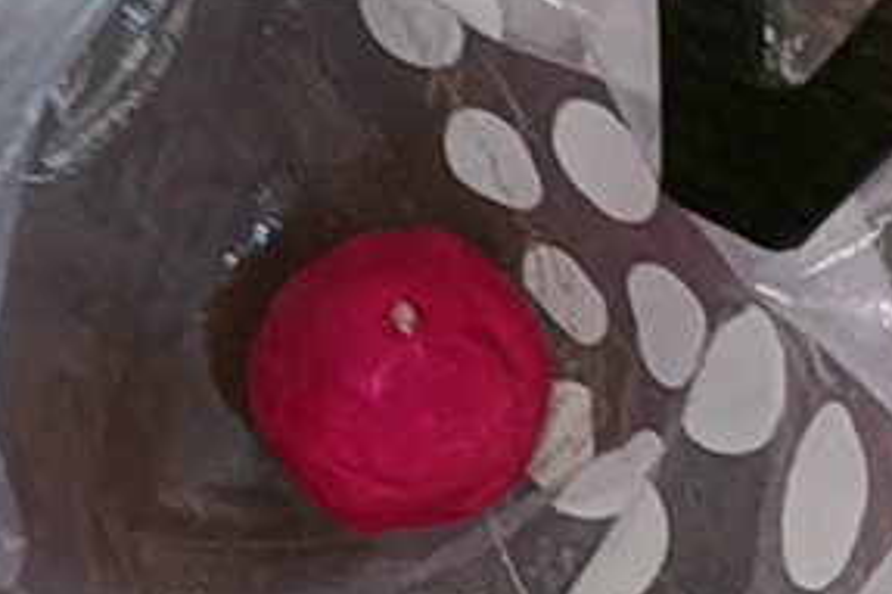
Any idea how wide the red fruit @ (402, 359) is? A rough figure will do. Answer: About 7 cm across.
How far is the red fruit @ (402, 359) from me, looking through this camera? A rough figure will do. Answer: Roughly 23 cm.
